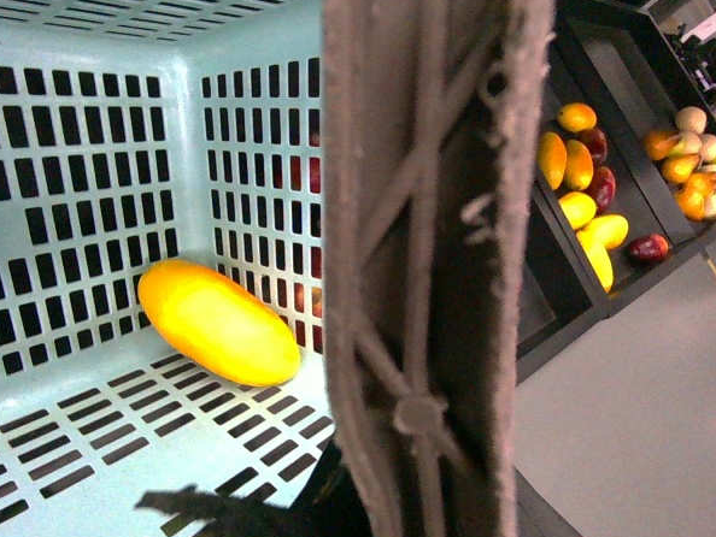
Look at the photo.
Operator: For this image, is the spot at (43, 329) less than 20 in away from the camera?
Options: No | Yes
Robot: Yes
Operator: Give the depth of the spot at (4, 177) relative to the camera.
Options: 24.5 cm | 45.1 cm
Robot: 24.5 cm
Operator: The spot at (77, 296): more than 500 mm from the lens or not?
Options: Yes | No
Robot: No
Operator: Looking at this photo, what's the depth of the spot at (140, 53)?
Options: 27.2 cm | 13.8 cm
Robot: 27.2 cm
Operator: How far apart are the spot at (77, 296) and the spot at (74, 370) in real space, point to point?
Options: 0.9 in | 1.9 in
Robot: 1.9 in
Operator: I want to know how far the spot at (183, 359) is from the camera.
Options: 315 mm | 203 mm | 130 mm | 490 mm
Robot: 315 mm
